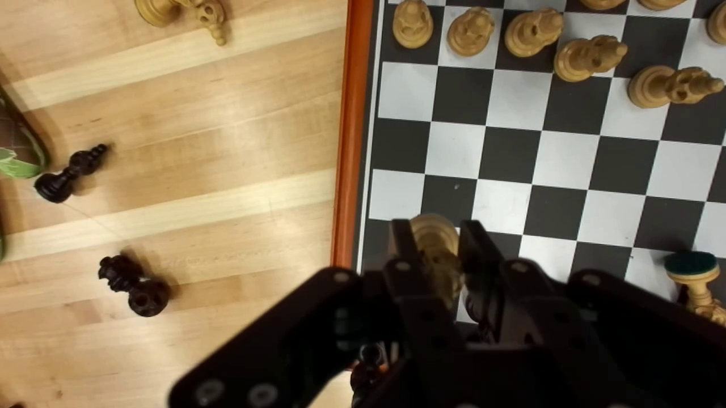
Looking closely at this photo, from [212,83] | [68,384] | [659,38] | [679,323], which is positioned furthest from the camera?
[68,384]

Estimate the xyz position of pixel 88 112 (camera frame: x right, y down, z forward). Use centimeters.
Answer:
(-24.2, -8.1, 36.6)

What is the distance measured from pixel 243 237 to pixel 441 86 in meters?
0.21

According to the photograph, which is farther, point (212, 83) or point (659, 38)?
point (212, 83)

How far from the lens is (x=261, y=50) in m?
0.33

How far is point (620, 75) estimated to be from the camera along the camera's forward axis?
284 mm

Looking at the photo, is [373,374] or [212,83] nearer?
[373,374]

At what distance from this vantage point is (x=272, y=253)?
14.51 inches

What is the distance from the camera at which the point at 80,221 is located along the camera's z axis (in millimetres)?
392

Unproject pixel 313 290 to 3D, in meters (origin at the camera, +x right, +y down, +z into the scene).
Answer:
(-0.013, 0.023, 0.112)

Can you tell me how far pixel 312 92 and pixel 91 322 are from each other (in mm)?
323

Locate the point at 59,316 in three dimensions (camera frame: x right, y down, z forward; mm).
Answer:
(-308, 114, 422)

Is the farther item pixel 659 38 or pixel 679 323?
pixel 659 38

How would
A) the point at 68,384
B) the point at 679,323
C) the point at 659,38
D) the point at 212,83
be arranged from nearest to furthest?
1. the point at 679,323
2. the point at 659,38
3. the point at 212,83
4. the point at 68,384

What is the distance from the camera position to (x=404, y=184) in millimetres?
320

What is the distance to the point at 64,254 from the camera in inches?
15.89

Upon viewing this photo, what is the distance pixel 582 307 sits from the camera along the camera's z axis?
0.380 feet

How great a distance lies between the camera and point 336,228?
0.34m

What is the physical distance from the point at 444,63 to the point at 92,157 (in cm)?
30.5

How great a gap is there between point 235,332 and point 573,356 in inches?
14.09

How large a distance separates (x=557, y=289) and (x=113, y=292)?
417mm

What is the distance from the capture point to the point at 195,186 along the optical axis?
36.7 centimetres

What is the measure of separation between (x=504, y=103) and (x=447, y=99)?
41 mm
